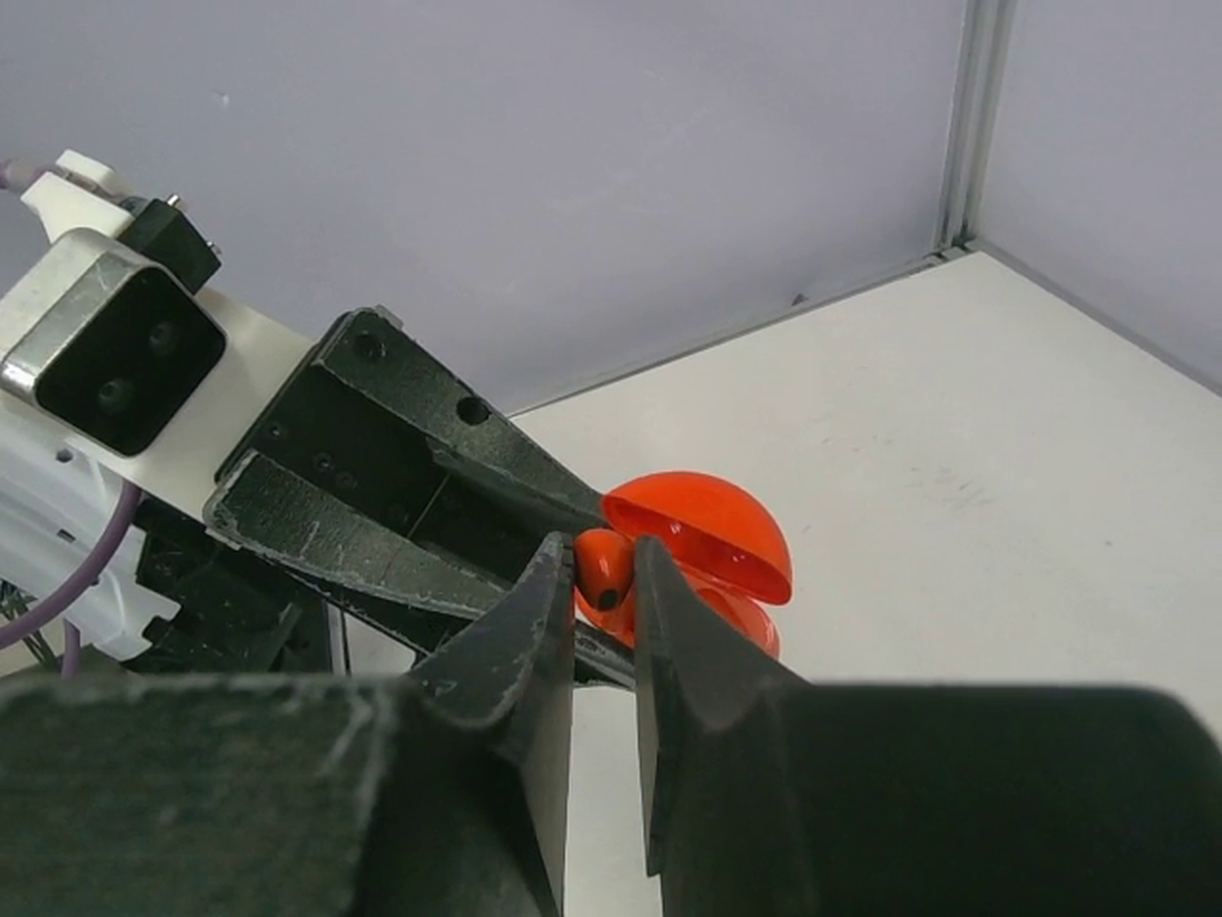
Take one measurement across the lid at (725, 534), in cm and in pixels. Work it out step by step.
True size ≈ 4.0 cm
Opposite edges: (626, 484), (791, 567)
Size in pixels = √((791 - 626)² + (567 - 484)²) = 185 px
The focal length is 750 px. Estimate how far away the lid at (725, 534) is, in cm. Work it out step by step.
Depth = focal length · true size / size in pixels = 750 · 4.0 / 185 = 16.2 cm
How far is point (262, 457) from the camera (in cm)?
18.7
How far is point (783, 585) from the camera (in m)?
0.15
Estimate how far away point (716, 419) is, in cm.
66.0
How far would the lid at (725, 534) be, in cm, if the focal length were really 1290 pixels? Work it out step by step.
Depth = focal length · true size / size in pixels = 1290 · 4.0 / 185 = 27.9 cm
